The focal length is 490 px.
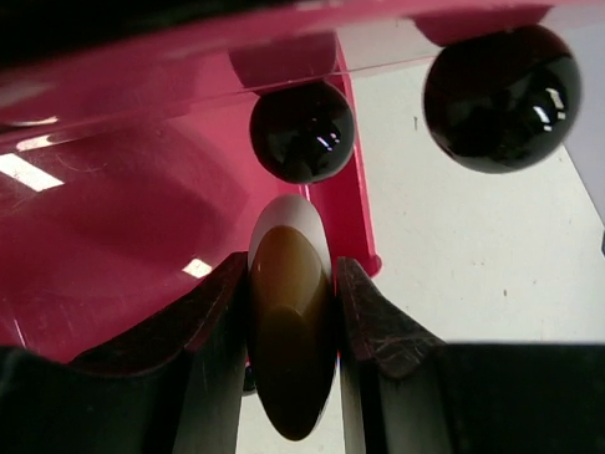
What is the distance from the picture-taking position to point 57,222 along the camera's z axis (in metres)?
0.183

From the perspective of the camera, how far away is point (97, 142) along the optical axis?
19.2cm

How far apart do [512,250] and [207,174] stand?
346 mm

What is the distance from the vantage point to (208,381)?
0.082 meters

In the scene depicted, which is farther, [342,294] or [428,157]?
[428,157]

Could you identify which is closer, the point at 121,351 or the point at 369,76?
the point at 121,351

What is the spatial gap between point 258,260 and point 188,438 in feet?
0.194

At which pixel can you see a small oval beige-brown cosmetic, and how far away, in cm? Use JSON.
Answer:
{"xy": [293, 343], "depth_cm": 11.0}

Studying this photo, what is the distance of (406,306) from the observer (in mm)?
343

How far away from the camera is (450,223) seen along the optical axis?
38.3 cm

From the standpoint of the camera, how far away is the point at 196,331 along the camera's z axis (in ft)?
0.290

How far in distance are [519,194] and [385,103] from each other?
0.229 m

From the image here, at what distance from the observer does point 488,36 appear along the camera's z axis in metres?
0.095

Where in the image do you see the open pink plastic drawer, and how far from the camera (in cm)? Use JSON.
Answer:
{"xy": [110, 231], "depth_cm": 19.7}

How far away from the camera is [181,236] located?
21.9cm

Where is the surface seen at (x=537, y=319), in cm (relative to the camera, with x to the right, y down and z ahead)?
(24.9, 9.7, 51.3)

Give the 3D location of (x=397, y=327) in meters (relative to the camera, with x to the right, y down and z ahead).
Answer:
(0.017, 0.018, 0.089)

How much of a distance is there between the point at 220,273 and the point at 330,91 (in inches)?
2.34

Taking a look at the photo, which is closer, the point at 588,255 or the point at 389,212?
the point at 389,212
